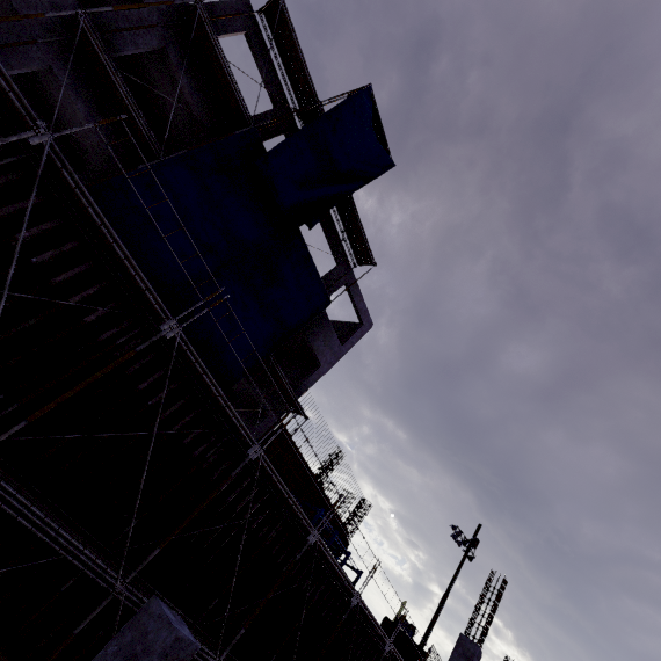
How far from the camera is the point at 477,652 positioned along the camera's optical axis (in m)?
10.6

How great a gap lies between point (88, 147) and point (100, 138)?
2520 millimetres

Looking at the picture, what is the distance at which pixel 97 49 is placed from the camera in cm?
1110

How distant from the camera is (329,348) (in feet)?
67.7

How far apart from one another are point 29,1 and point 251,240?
9003mm

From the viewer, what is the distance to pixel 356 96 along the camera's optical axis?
1787 cm

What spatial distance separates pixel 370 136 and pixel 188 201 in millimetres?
10311

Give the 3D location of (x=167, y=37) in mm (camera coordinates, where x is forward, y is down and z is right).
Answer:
(13889, -10671, -5926)

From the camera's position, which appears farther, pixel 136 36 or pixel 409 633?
pixel 409 633

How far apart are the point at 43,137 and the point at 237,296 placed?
841cm

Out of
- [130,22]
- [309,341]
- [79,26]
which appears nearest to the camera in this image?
[79,26]

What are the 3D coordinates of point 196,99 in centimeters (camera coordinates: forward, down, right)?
(1475, -900, -520)

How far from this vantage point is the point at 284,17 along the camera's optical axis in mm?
15616

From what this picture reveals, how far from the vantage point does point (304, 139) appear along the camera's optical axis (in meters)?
15.8

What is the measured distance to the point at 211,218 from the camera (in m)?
13.7

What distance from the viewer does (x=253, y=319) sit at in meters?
15.2

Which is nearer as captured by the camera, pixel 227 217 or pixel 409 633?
pixel 227 217

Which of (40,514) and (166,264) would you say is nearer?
(40,514)

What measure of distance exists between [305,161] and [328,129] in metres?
2.20

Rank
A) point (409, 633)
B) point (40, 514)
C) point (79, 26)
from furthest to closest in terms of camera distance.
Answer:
point (409, 633) → point (79, 26) → point (40, 514)

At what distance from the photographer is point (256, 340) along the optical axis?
50.4 ft

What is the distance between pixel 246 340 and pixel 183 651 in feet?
37.1

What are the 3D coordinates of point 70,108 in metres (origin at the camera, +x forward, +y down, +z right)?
(13.66, -7.92, -9.27)
